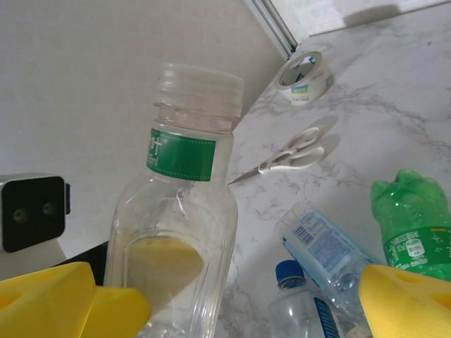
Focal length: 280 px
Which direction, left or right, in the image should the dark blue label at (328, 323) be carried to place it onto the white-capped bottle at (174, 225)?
left

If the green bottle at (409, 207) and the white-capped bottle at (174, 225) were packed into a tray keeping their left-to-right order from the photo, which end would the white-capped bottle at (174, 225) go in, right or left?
left

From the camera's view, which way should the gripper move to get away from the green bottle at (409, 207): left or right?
left

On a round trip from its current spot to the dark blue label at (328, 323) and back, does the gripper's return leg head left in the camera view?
yes

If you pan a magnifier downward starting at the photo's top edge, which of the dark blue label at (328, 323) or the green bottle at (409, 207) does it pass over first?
the green bottle

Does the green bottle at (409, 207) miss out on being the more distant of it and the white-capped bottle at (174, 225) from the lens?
no

